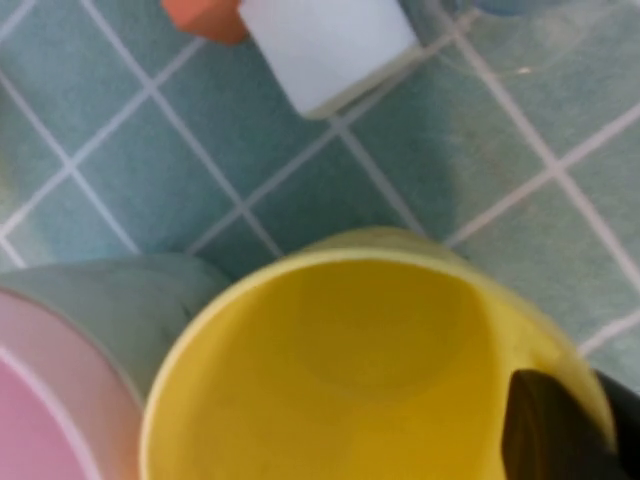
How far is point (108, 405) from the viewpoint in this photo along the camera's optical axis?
106 millimetres

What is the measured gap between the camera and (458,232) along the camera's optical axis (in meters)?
0.178

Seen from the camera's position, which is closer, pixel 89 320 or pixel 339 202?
pixel 89 320

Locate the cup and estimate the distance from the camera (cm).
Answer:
(351,369), 17.9 cm

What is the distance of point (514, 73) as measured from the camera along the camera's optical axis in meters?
0.165

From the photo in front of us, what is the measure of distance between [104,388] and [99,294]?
0.028 meters

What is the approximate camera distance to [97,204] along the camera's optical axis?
8.05 inches

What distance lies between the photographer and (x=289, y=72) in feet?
0.494

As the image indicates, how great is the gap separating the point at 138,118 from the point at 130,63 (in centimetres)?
1.7

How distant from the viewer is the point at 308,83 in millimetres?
150

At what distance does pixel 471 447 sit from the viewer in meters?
0.144

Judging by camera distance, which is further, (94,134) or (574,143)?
(94,134)

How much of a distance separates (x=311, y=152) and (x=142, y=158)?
0.057 m

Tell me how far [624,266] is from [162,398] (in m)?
0.131

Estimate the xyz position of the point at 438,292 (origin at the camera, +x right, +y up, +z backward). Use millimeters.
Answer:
(37, -13, -177)

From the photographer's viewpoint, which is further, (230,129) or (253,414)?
(230,129)

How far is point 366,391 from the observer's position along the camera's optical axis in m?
0.177

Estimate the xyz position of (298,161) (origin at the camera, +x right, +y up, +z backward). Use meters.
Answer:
(-0.004, 0.027, -0.185)
